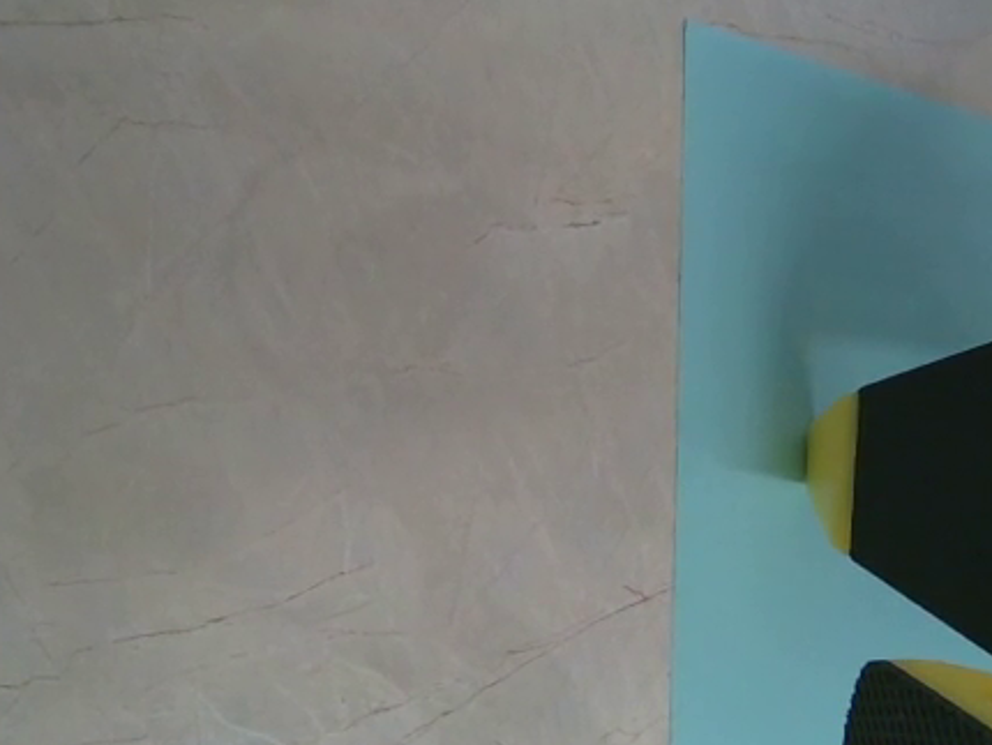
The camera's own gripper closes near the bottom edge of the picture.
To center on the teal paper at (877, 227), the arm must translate right.
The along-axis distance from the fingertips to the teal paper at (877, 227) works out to 16 centimetres.
